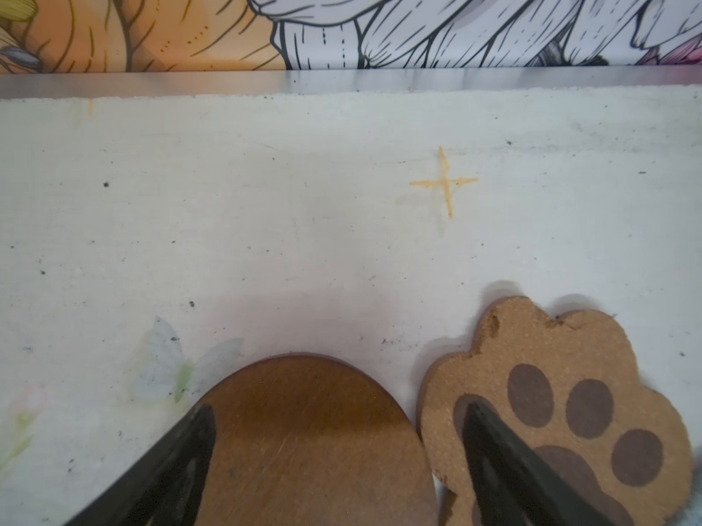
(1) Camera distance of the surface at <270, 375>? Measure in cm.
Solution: 12.0 cm or so.
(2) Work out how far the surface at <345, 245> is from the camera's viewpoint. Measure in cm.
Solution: I'd estimate 14.2 cm.
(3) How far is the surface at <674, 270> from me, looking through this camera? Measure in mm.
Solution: That's 157 mm.
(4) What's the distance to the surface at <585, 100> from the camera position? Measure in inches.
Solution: I'd estimate 6.7 in.
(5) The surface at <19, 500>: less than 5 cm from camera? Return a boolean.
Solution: False
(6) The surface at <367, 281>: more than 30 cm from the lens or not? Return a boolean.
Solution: False
